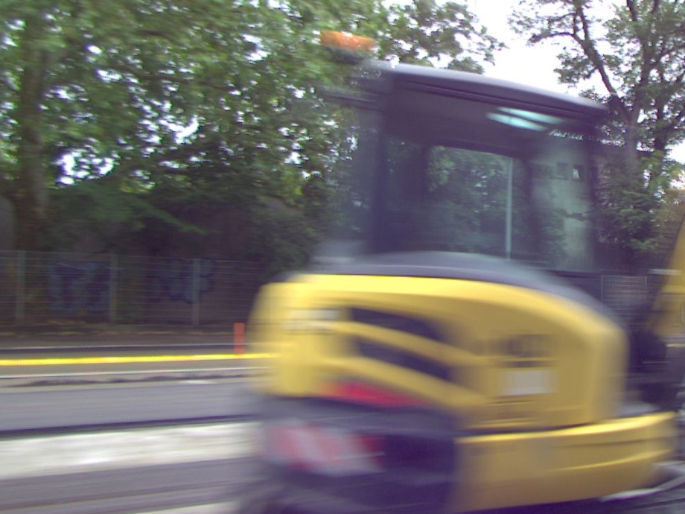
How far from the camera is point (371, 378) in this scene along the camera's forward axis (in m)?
2.92

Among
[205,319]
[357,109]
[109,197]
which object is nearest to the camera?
[357,109]

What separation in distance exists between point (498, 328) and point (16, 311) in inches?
944

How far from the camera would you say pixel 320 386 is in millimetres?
2997

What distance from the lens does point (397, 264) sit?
2.95 m

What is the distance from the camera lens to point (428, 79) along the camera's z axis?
3485 millimetres

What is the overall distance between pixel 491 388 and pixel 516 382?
11 cm

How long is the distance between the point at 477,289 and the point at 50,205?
25087 mm

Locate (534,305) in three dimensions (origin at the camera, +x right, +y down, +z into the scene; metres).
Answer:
(0.77, 0.19, 2.87)

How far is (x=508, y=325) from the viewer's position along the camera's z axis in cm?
282

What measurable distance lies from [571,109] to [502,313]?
1306 mm

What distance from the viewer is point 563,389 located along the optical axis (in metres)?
2.89

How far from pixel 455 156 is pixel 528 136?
1.23 metres

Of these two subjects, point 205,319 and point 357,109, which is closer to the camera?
point 357,109

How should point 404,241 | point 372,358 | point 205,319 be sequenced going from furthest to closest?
point 205,319, point 404,241, point 372,358

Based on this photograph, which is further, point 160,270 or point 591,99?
point 160,270

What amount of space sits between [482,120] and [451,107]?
0.76ft

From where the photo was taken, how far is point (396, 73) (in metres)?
3.41

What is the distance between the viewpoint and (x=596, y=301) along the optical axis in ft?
11.9

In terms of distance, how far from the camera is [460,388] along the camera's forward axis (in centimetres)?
289

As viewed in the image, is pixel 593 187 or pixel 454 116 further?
pixel 454 116

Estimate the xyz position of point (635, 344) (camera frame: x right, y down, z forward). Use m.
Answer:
(1.56, 0.44, 3.68)

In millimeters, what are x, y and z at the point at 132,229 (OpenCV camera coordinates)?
(-6718, -849, 26133)
